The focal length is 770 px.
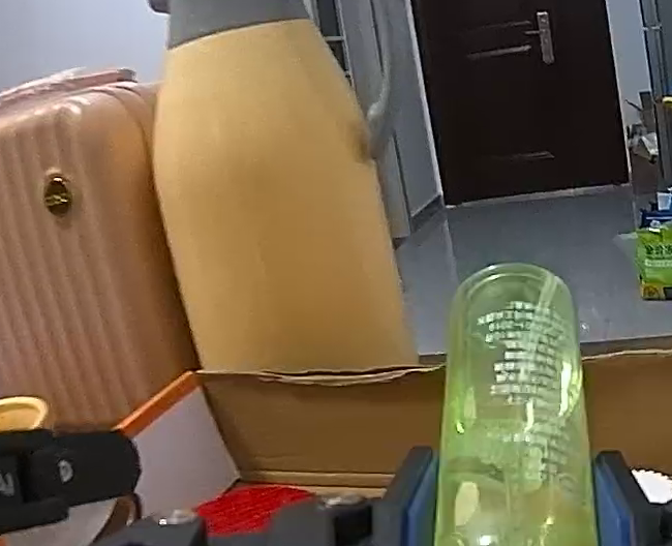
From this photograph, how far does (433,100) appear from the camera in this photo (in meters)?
4.640

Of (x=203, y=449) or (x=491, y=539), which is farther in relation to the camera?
(x=203, y=449)

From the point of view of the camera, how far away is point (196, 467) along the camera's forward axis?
40.6 cm

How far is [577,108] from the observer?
14.084 ft

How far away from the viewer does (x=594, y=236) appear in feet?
11.718

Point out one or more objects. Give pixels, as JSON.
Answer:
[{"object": "clear green bottle", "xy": [515, 430]}]

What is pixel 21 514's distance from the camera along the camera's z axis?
5.32 inches

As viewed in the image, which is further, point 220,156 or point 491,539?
point 220,156

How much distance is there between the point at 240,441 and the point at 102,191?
0.174m

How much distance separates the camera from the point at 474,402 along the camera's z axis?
137mm

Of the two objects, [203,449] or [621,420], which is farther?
[203,449]

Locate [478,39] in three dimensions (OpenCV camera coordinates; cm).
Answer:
(81.5, -140.7, 443.5)

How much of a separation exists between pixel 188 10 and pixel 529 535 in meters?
0.401

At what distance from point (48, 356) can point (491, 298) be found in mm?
432

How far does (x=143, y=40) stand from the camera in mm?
2828

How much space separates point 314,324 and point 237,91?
141 millimetres

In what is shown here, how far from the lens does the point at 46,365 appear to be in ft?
1.705

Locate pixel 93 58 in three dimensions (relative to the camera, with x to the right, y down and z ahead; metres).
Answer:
(-1.010, -0.847, 2.931)
